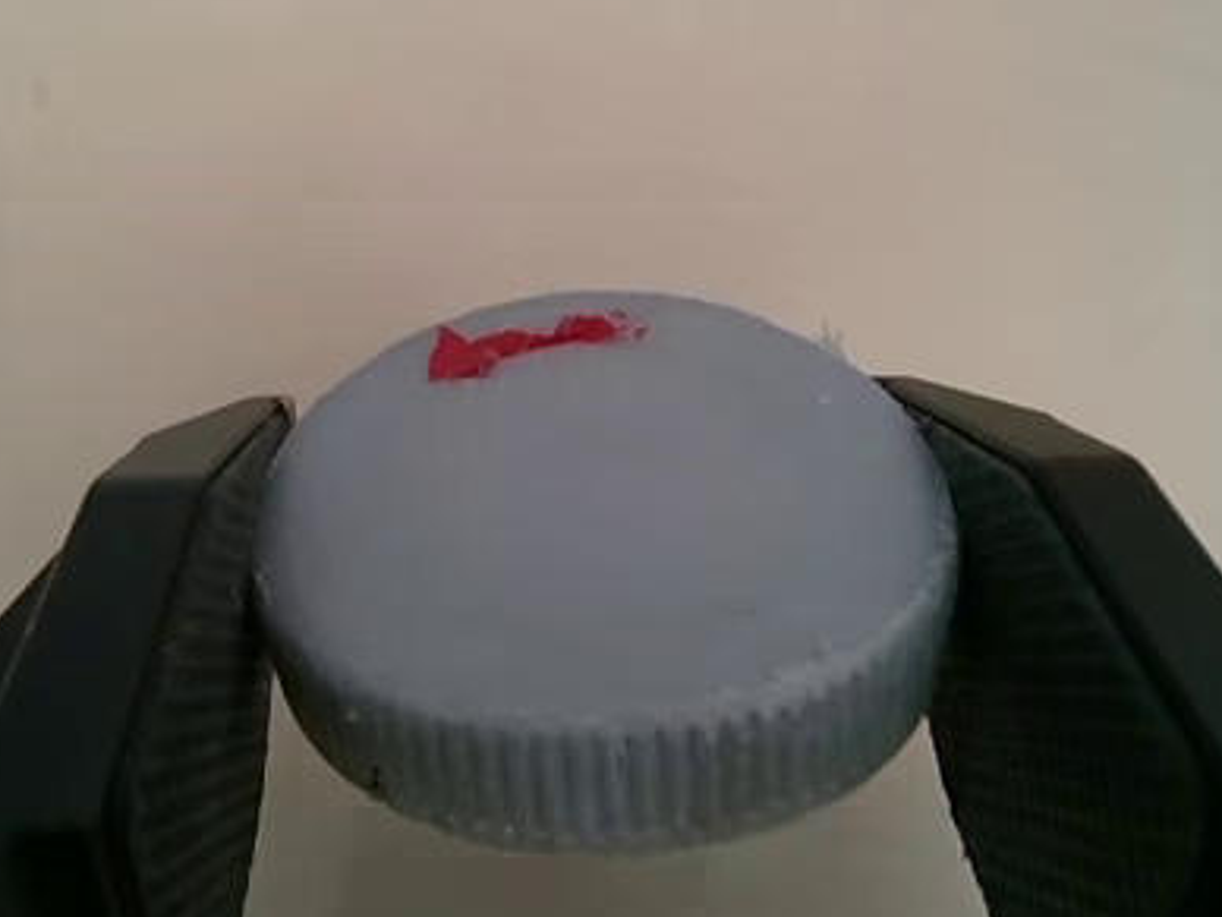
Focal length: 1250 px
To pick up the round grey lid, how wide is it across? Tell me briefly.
That'd be about 1.7 inches.
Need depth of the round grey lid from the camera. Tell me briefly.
About 3.1 inches from the camera.
